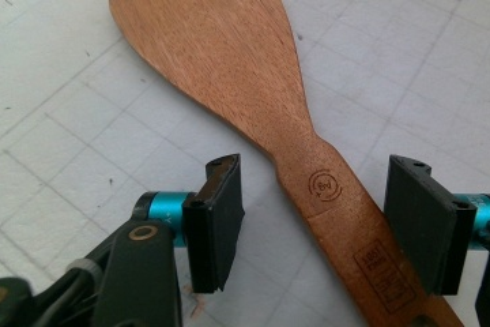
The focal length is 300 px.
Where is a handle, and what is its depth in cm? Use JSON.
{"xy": [340, 213], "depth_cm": 9.1}
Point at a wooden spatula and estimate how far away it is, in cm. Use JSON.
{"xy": [217, 44], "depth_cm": 12.3}
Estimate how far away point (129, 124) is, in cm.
12.2
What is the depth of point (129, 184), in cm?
11.2
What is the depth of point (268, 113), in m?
0.107
